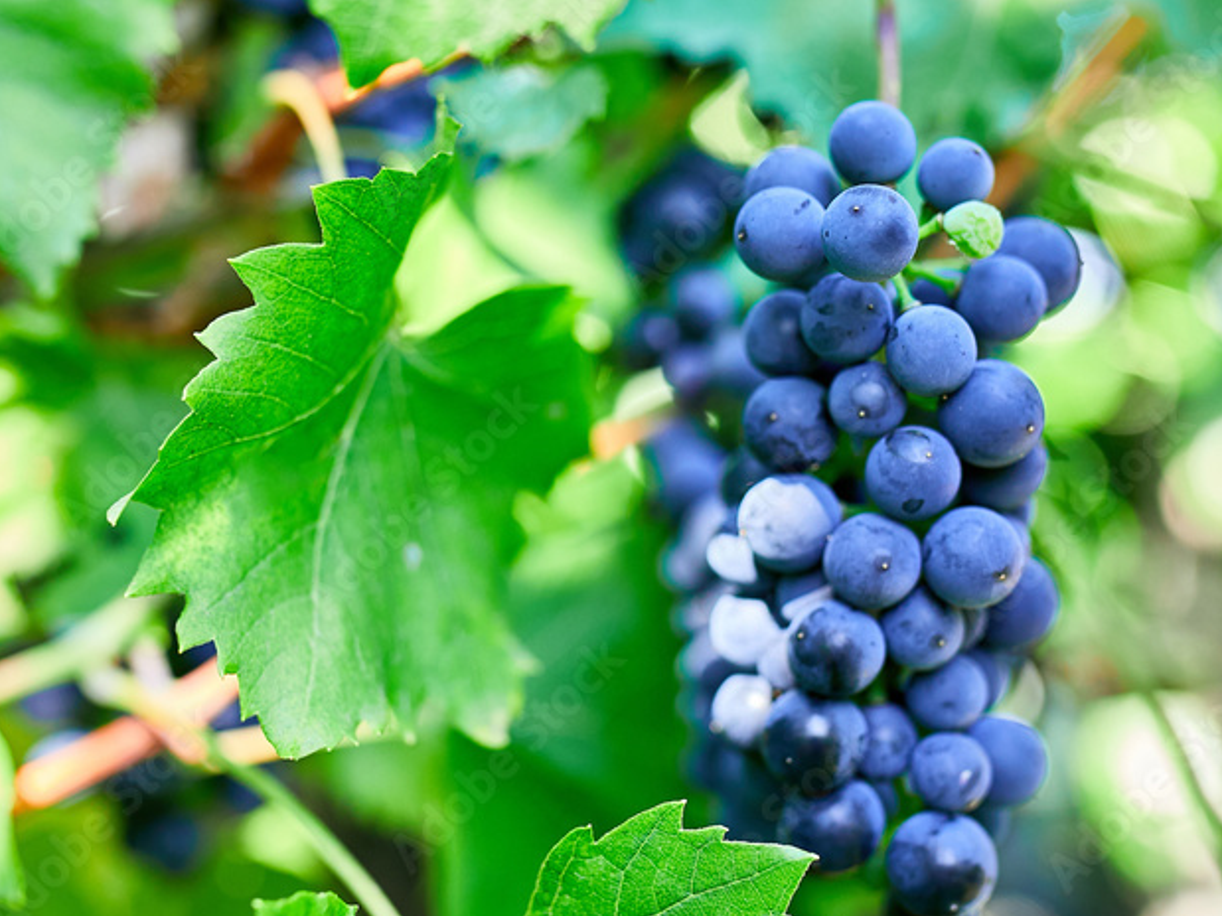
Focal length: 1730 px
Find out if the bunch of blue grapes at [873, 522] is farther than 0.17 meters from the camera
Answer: yes
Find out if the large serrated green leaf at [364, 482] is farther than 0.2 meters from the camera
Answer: yes
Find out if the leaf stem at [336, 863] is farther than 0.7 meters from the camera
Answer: no
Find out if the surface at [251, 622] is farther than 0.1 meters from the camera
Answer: yes
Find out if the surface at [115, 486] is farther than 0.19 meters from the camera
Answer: yes
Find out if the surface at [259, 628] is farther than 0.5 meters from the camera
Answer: no
